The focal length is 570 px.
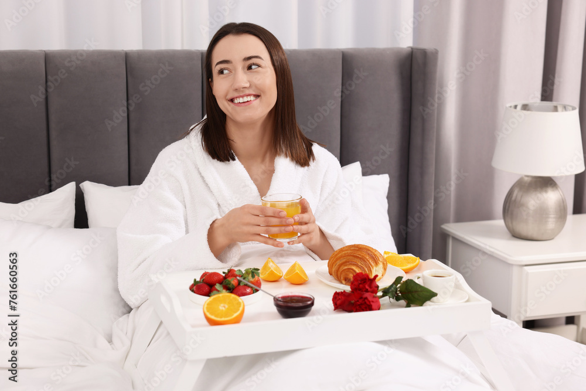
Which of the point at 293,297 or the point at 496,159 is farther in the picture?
the point at 496,159

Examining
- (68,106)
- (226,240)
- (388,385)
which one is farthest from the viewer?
(68,106)

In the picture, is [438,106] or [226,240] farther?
[438,106]

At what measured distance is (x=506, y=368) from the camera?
56.4 inches

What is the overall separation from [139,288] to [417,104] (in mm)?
1337

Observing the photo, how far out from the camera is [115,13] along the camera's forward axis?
2203 mm

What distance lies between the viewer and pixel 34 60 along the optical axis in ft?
6.46

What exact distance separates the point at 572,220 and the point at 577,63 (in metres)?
0.70

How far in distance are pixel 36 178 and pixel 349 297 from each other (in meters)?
1.34

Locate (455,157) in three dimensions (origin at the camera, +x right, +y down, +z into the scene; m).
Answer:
(0.75, -0.18, 2.63)

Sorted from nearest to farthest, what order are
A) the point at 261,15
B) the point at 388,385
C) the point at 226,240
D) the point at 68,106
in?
the point at 388,385
the point at 226,240
the point at 68,106
the point at 261,15

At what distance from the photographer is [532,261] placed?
2.12 meters

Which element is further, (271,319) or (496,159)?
(496,159)

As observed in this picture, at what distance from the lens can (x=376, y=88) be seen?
91.0 inches

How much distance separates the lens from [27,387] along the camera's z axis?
1.28 m

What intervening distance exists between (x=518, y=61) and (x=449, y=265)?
96 centimetres

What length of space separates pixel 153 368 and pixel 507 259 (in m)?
1.40

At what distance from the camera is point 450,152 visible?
101 inches

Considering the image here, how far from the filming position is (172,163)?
1774 mm

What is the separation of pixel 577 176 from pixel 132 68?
2.10m

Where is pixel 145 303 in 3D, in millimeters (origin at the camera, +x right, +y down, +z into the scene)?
(-407, 298, 1572)

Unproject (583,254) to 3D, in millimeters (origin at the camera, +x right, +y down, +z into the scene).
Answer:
(1109, 223, 2172)

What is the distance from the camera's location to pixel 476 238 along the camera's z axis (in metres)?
2.36
